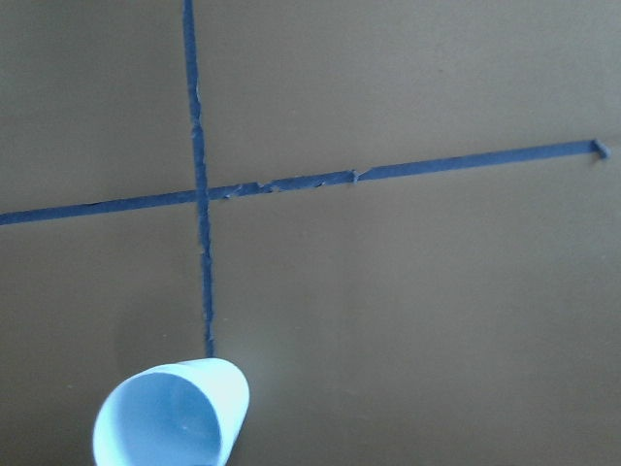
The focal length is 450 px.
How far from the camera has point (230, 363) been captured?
348mm

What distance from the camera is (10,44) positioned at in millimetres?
402

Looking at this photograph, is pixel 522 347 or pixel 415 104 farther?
pixel 415 104

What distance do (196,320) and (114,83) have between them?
0.216m

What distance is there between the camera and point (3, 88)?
0.399m

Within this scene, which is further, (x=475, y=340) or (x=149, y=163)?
(x=149, y=163)

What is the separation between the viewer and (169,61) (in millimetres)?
382

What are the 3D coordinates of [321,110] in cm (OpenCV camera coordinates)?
(0.8, -9.8, 36.3)

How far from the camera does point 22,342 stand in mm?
374

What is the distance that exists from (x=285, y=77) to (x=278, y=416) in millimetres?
270

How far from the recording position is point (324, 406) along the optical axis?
1.124ft

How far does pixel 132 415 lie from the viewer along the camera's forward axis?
0.943 ft

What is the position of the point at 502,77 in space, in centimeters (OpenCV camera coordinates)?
(14.8, -12.0, 34.9)

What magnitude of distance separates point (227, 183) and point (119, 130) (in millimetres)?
106

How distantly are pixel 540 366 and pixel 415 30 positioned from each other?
0.903 ft

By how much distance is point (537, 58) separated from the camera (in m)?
0.348

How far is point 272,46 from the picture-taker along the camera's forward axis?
37.3cm

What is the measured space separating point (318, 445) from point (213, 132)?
26.1 cm

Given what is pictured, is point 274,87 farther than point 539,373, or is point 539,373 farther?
point 274,87

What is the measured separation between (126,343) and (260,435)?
0.130m

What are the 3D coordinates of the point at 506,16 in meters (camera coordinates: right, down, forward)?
(0.154, -0.169, 0.353)
